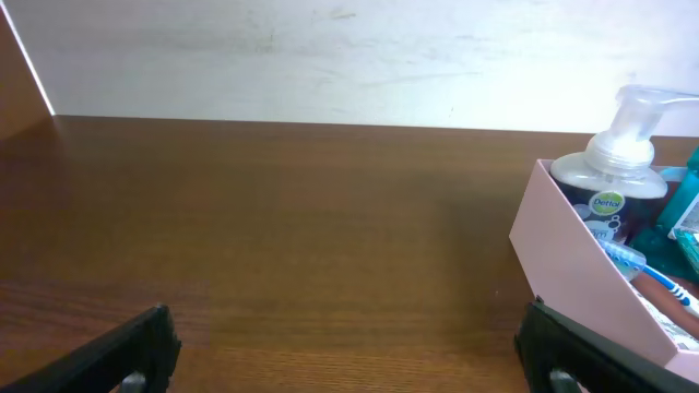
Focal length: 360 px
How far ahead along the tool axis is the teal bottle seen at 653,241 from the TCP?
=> Approx. 19.9cm.
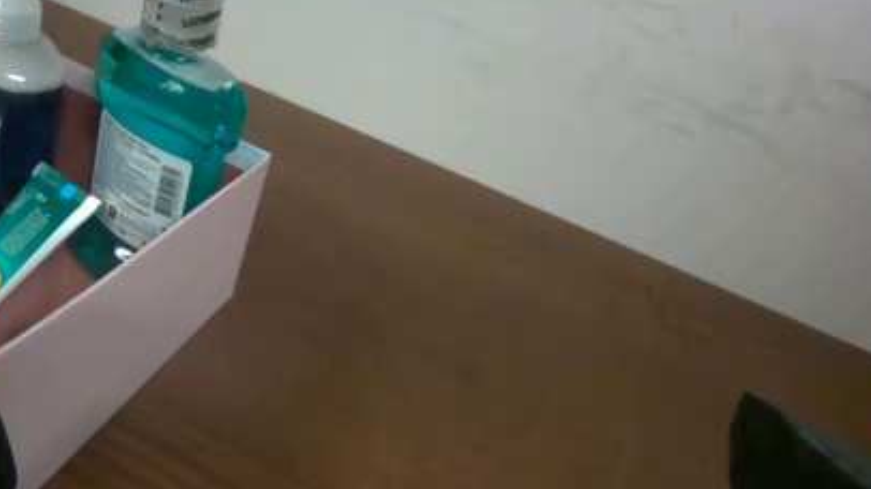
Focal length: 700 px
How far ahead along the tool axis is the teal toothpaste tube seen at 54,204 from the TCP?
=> Approx. 22.1cm.
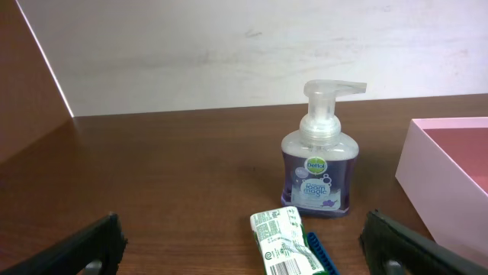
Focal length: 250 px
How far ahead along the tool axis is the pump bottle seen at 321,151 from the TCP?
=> Approx. 15.3cm.
